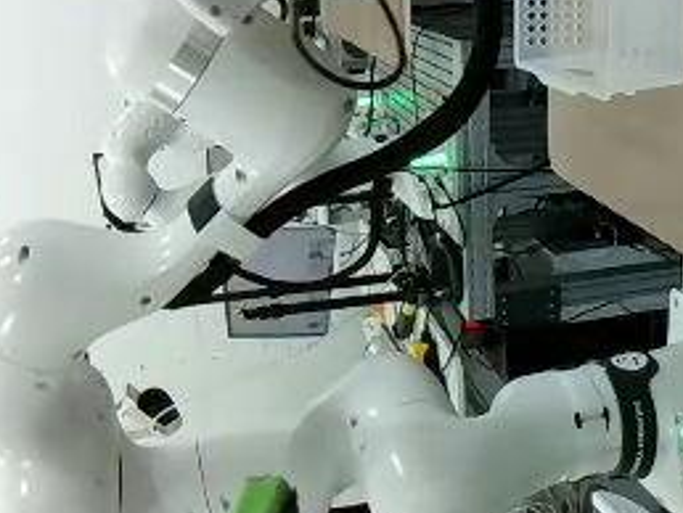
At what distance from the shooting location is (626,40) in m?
0.67

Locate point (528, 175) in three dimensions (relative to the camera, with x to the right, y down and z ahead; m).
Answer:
(0.387, -0.169, 1.968)

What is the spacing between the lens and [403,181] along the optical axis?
1988mm

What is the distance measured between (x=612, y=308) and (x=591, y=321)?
0.06 meters

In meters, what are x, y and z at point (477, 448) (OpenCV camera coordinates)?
(0.114, 0.166, 0.809)

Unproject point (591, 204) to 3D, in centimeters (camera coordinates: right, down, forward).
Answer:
(64.4, -13.4, 241.2)

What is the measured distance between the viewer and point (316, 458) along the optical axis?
84.1 centimetres

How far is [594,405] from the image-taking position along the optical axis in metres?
0.85

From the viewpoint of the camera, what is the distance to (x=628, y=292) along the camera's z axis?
2.25m

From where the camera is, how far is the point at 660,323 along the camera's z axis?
2441 mm

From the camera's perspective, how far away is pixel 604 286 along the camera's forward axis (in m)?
2.22

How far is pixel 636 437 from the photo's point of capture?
2.789 ft

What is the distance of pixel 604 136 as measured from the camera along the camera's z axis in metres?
0.86
